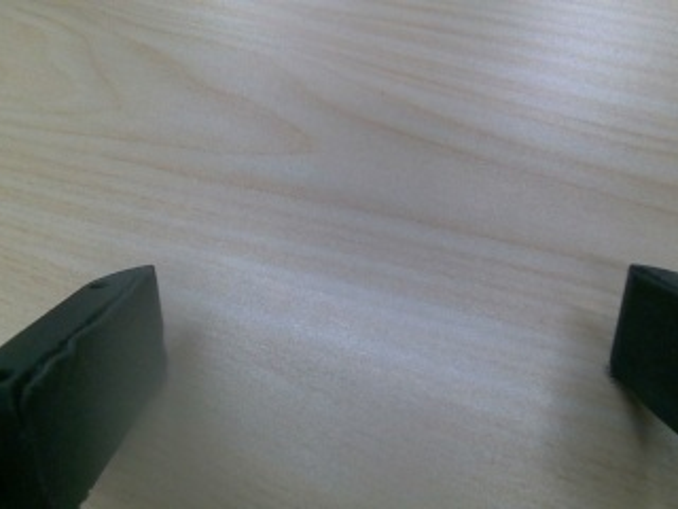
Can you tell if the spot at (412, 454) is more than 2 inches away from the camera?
yes
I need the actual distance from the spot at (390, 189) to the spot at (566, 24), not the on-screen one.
approximately 3.6 inches
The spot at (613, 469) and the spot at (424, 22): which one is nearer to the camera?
the spot at (613, 469)
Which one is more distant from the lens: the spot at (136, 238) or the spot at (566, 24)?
the spot at (566, 24)
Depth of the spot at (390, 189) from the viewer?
approximately 5.3 inches
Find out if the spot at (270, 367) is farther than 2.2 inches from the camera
yes
